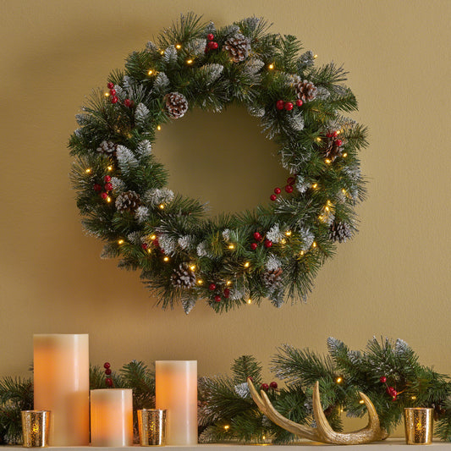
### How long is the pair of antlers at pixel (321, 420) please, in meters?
It's 0.272 m long.

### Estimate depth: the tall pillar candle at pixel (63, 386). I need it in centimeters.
179.2 cm or so.

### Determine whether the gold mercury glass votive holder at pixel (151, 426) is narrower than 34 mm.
No

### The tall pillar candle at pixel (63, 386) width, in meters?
Probably around 0.108 m.

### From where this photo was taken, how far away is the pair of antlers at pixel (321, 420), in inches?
Its depth is about 68.2 in.

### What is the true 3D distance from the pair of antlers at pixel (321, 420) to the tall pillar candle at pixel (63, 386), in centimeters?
Approximately 51.3 cm.

